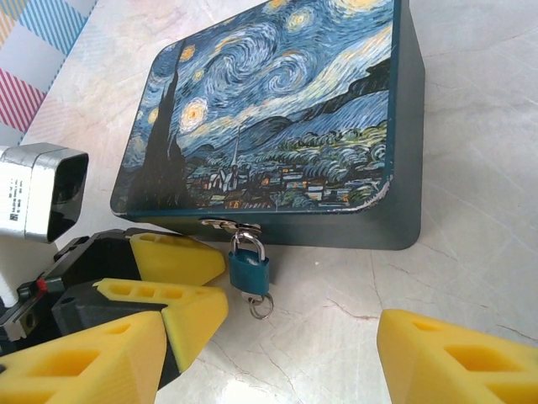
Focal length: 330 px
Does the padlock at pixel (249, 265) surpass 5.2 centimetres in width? nope
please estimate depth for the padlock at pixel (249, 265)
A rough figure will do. The depth is 0.19 metres.
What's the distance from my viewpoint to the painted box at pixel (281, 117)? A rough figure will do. Maybe 0.15 metres.
